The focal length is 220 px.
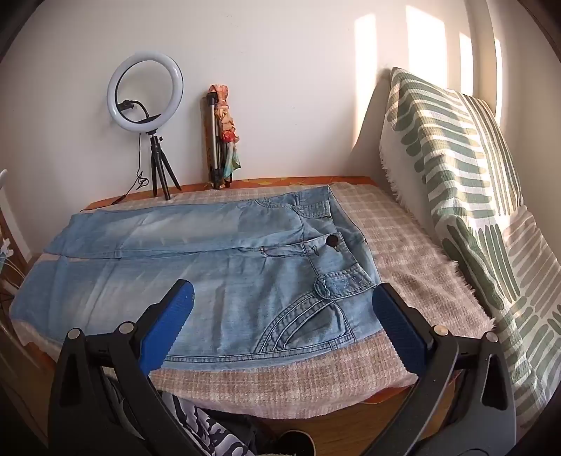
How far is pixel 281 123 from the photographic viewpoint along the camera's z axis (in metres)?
0.675

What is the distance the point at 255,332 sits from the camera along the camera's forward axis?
254 millimetres

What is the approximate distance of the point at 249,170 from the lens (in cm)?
74.8

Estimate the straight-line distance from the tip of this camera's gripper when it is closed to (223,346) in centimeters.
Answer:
17.5

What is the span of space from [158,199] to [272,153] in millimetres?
412

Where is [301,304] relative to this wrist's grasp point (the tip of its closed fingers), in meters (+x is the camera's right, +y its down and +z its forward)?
(0.028, 0.074, 0.152)

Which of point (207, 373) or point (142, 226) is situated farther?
point (142, 226)

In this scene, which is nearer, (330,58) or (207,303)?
(207,303)

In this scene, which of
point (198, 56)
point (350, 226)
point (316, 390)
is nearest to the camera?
point (316, 390)

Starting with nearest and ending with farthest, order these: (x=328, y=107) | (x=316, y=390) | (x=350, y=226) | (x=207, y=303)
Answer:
(x=316, y=390)
(x=207, y=303)
(x=350, y=226)
(x=328, y=107)

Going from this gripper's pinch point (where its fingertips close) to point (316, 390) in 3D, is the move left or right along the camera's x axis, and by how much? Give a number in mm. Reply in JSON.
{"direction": "right", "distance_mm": 40}

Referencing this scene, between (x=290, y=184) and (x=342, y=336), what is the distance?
54.0 centimetres

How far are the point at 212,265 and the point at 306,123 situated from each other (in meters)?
0.557

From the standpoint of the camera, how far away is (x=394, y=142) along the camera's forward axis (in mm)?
615

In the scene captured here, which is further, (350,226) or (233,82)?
(233,82)

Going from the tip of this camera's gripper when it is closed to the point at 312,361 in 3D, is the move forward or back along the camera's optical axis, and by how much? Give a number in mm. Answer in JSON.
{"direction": "forward", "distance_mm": 95}

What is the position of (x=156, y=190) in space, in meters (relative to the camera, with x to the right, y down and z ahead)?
(-0.440, -0.115, 0.692)

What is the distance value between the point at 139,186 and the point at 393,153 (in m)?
0.913

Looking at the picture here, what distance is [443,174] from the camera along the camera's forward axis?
0.410m

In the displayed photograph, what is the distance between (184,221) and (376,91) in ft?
2.486

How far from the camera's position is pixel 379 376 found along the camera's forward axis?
0.197 meters

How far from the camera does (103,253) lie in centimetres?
38.9

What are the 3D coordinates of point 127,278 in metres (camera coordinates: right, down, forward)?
(-0.293, 0.107, 0.338)

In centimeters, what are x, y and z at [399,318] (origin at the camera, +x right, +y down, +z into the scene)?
(5.1, 4.1, 7.7)

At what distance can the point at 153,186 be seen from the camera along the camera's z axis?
68.6 cm

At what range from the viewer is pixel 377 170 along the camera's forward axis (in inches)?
31.48

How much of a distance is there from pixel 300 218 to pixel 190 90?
54.6 cm
